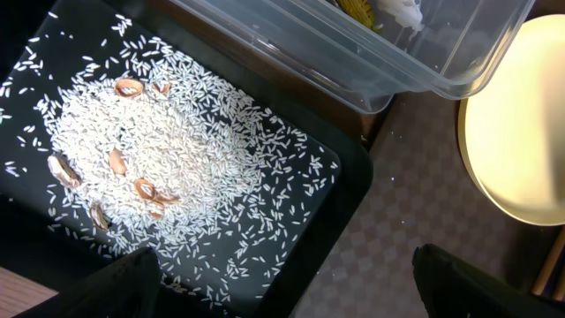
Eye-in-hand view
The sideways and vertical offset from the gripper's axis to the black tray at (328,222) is 1.4 inches right and 3.0 inches down.
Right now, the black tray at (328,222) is 5.7 inches from the gripper tips.
